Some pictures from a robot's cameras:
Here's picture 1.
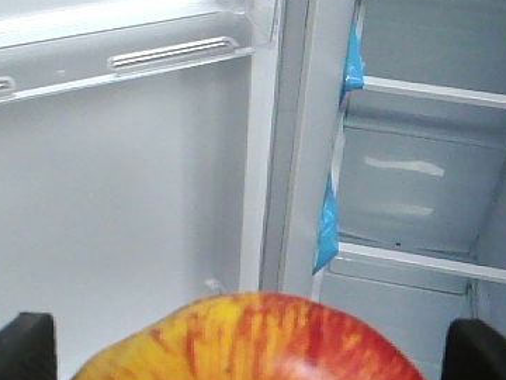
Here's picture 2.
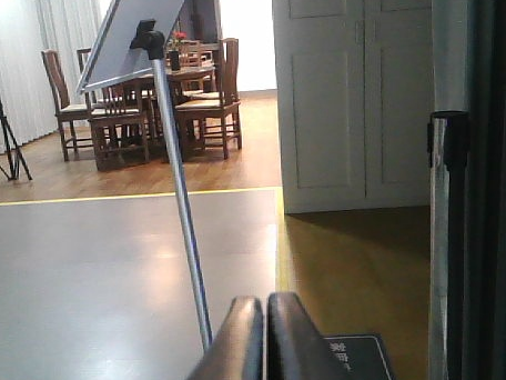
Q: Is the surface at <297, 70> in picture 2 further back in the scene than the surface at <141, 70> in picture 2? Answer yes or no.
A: yes
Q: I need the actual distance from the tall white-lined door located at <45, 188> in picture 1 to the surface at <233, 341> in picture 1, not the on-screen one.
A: 43.0 cm
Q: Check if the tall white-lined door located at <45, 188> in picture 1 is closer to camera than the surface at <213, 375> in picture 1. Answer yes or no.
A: no
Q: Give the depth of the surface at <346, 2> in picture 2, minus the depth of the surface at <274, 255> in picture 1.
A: 214.9 cm
